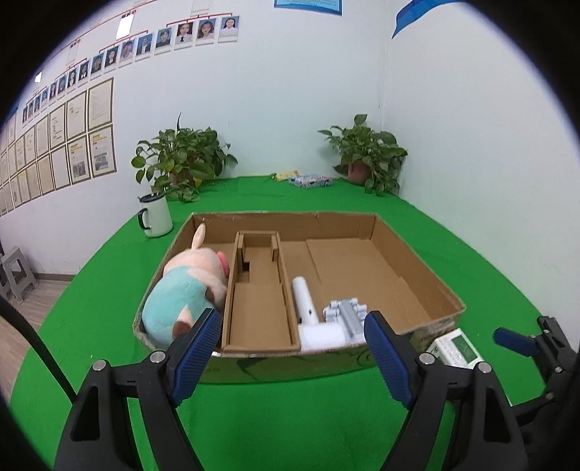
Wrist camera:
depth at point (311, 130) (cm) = 116.2
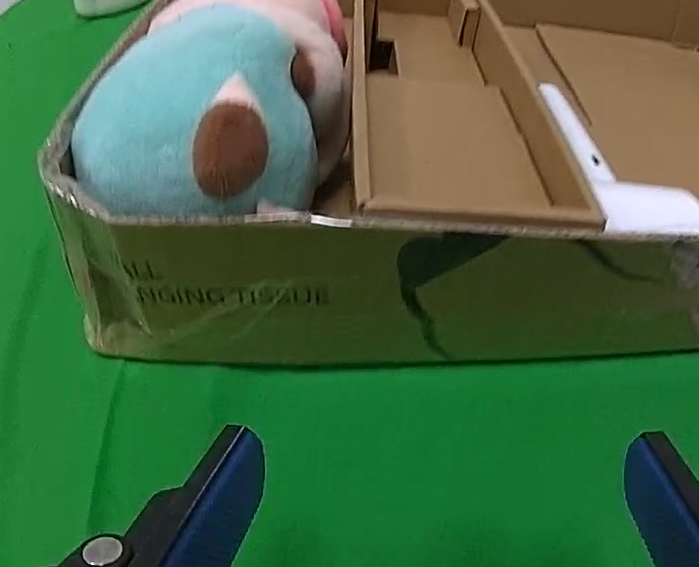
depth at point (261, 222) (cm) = 16.2
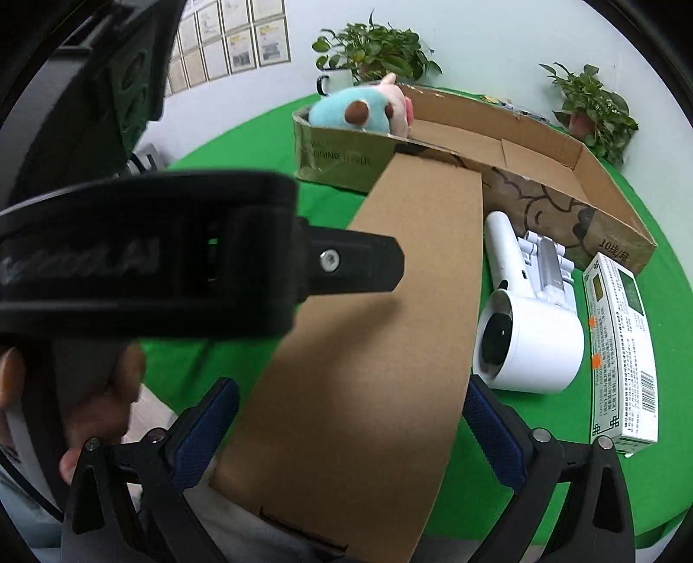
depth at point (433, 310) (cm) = 11.3
